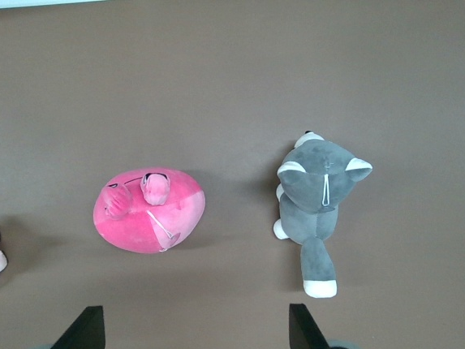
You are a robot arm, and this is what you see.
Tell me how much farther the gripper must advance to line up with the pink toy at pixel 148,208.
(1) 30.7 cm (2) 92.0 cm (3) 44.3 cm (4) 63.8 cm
(1)
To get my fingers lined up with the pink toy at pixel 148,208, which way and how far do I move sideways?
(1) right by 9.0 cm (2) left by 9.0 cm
(2)
